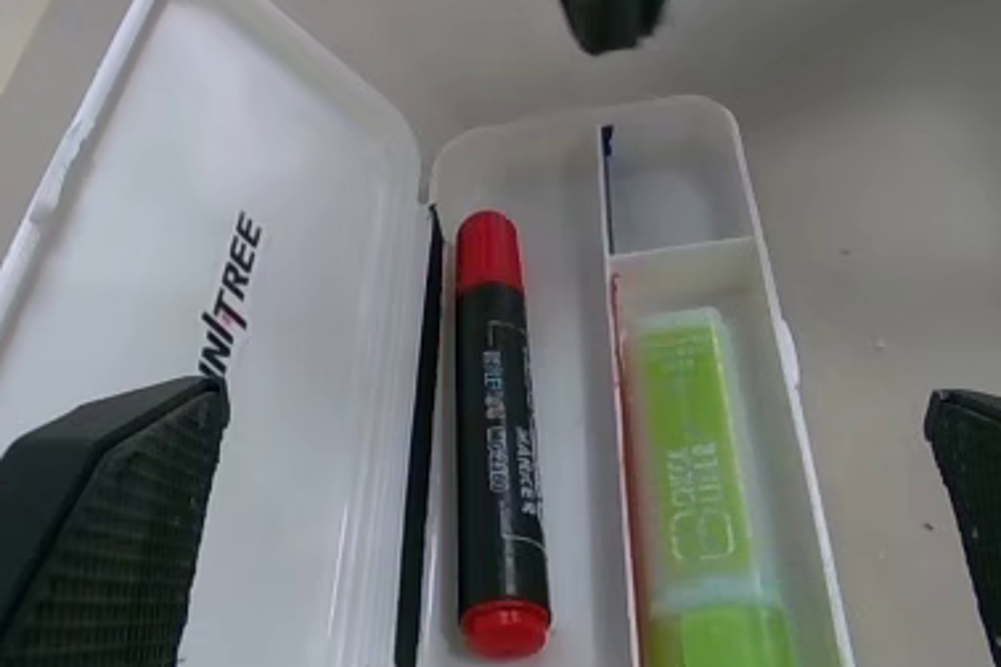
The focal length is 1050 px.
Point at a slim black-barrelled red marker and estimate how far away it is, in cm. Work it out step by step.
Position in the image: (501, 435)
Edge pixels: (457, 434), (533, 433)
Span in the image = √((533 - 457)² + (434 - 433)²) = 76 px
Physical span ≈ 1.8 cm
Distance from the camera = focal length · physical span / span in the image = 1050 · 1.8 / 76 = 24.9 cm
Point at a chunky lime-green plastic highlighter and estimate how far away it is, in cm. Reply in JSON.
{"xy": [716, 554], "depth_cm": 21.4}
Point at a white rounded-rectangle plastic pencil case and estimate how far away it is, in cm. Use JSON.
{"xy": [274, 268], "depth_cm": 25.0}
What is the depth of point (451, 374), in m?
0.27
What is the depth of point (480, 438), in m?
0.24
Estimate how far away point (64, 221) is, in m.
0.20
